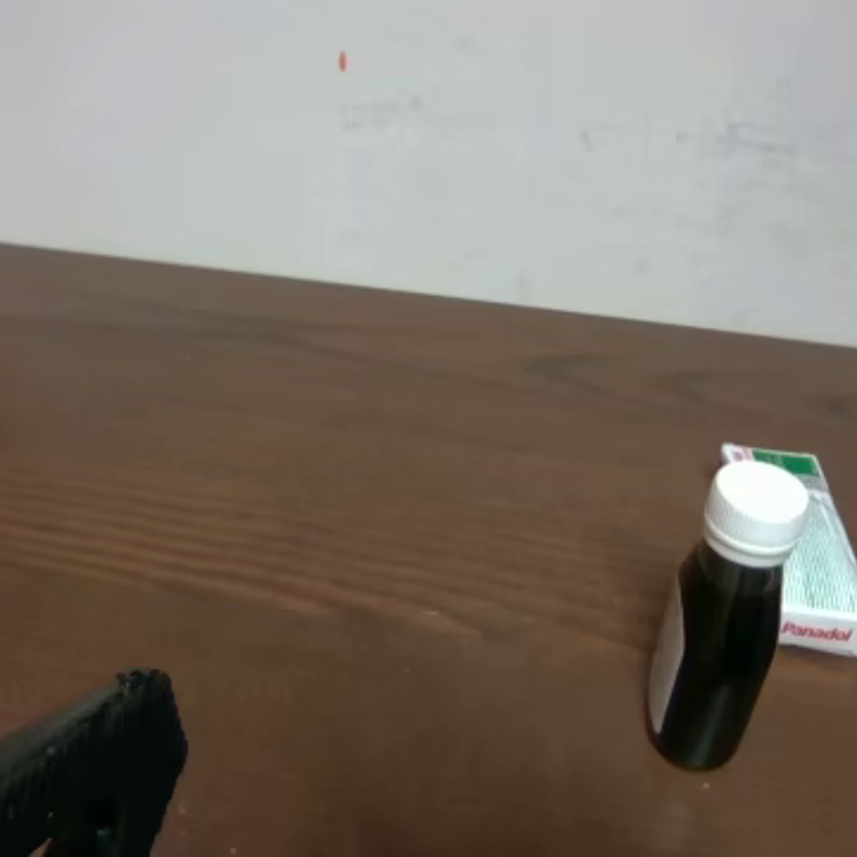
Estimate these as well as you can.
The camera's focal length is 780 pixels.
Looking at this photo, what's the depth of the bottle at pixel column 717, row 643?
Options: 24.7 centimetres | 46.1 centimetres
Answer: 24.7 centimetres
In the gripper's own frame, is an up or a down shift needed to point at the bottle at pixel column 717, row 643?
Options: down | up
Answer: down
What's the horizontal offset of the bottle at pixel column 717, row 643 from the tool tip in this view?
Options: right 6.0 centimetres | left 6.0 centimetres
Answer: right 6.0 centimetres
